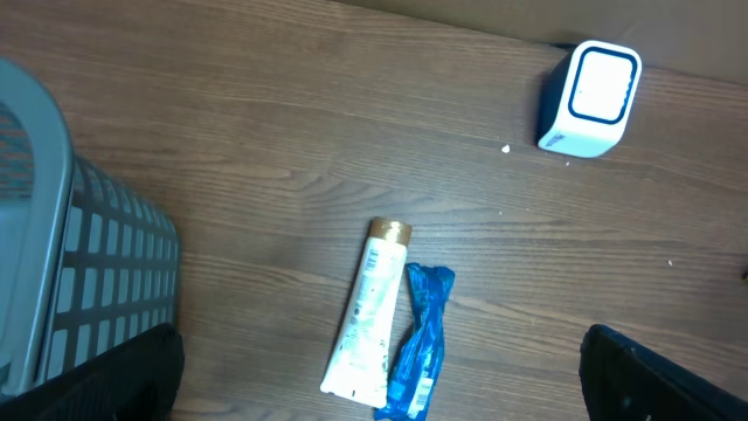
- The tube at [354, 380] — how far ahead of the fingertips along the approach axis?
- approximately 9.2 inches
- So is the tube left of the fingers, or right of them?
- left
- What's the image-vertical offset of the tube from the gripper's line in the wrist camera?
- 11.5 inches down
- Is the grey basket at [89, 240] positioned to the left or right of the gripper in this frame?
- left
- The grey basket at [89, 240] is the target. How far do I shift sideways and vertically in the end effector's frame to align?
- 7.2 inches left; 2.0 inches down
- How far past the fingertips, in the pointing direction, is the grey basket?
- approximately 5.4 inches
